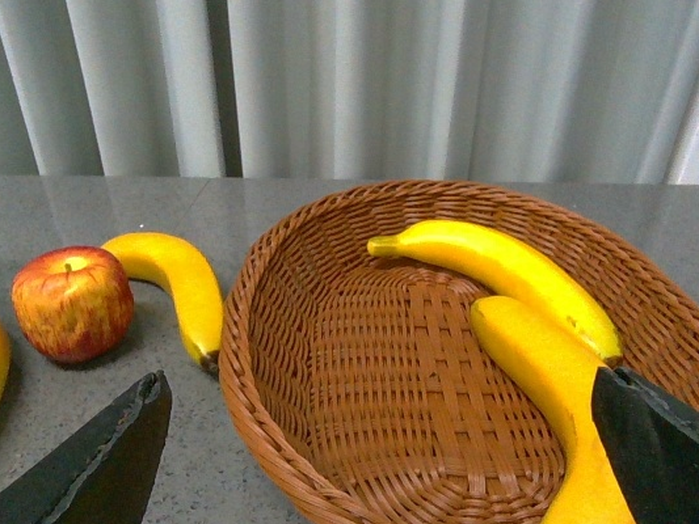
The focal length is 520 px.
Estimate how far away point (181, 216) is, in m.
0.546
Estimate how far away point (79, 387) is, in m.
0.326
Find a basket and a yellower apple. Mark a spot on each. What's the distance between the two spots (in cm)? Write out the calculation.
Basket: at (365, 396), depth ≈ 30.1 cm
Yellower apple: at (70, 292), depth ≈ 31.7 cm
Difference across the image ≈ 18.8 cm
Depth difference = 31.7 − 30.1 = 1.6 cm
Straight-line distance = √(difference across the image² + depth difference²) = √(18.8² + 1.6²) = 18.9 cm
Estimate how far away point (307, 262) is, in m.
0.385
